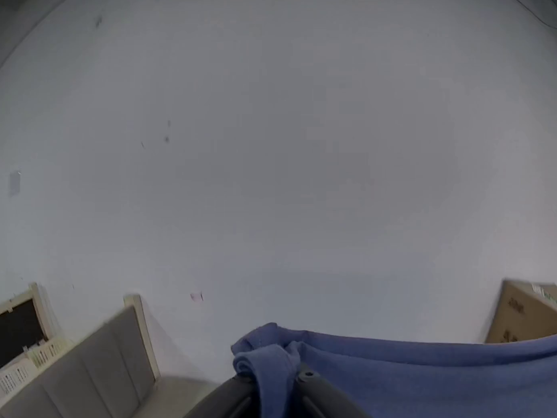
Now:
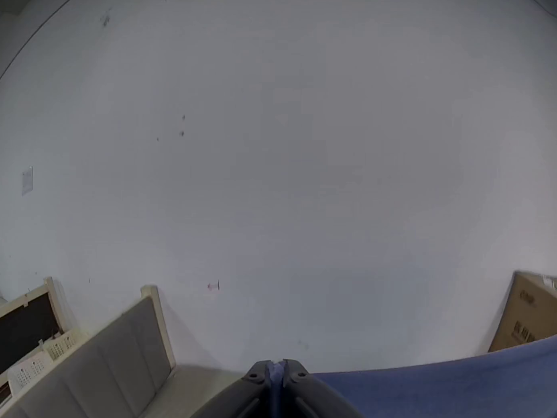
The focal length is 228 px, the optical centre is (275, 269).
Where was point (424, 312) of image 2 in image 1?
[410, 321]
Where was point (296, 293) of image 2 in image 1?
[280, 303]
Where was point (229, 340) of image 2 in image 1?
[213, 350]
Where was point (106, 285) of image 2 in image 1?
[90, 293]
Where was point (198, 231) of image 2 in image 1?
[181, 240]
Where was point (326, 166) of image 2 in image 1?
[310, 174]
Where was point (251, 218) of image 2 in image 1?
[233, 227]
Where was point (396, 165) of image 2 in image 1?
[381, 173]
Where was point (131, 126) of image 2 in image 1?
[117, 131]
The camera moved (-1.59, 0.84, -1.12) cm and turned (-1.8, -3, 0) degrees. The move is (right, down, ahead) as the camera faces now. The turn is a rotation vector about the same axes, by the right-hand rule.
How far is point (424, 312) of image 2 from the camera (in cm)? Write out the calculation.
Same point in image 1: (410, 321)
Lens distortion: too large to triangulate
Depth by eye: about 71.7 cm
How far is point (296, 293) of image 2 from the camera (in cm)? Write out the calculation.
Same point in image 1: (280, 303)
Lens distortion: small
With the camera's turn undone = (280, 303) rotated by (1.8, 3, 0) degrees = (292, 296)
Shift in x = 292 - 296 = -4 px, too small to triangulate
Depth by eye: about 76.2 cm
